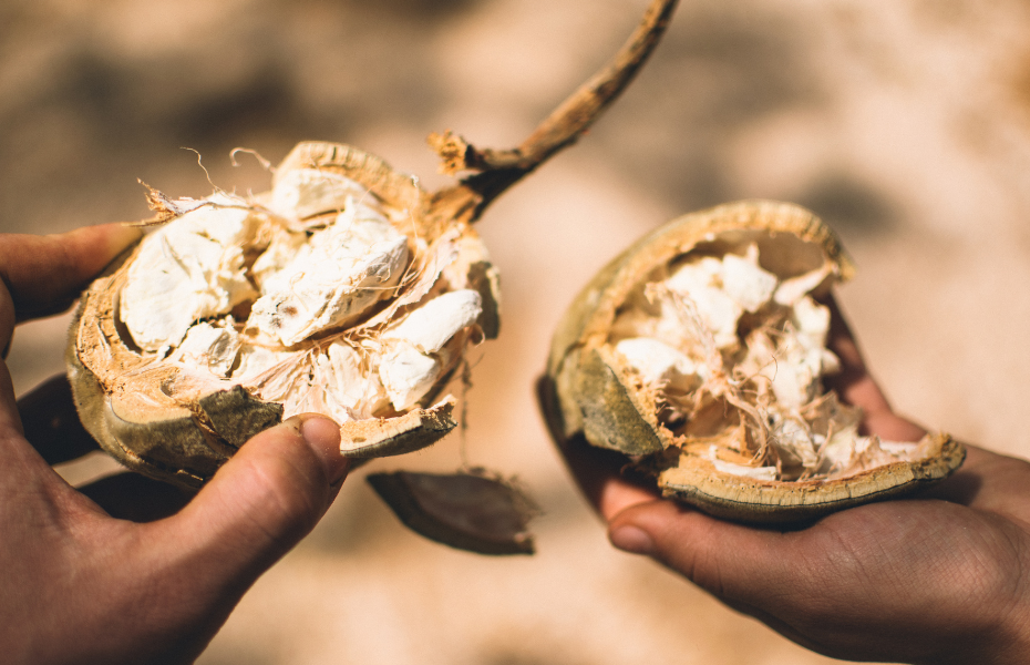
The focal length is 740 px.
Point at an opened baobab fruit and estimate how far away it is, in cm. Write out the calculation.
Position in the image: (282, 319)
Edge pixels: (73, 382), (488, 259)
Size in the image = √((488 − 73)² + (382 − 259)²) = 433 px
Actual size ≈ 11.5 cm
Distance = focal length × actual size / size in the image = 740 × 11.5 / 433 = 19.7 cm
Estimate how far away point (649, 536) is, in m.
0.24
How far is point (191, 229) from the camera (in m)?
0.20
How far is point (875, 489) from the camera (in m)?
0.20
